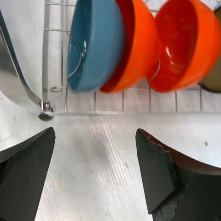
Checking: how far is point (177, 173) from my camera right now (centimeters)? Around 7.2 centimeters.
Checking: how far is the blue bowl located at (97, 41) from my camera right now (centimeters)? Around 15.6 centimeters.
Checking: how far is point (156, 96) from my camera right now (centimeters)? Around 30.4 centimeters.
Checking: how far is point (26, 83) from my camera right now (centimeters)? Around 14.2 centimeters.
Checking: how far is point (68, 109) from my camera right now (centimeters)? Around 28.0 centimeters.
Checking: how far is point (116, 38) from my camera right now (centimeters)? Around 16.7 centimeters.
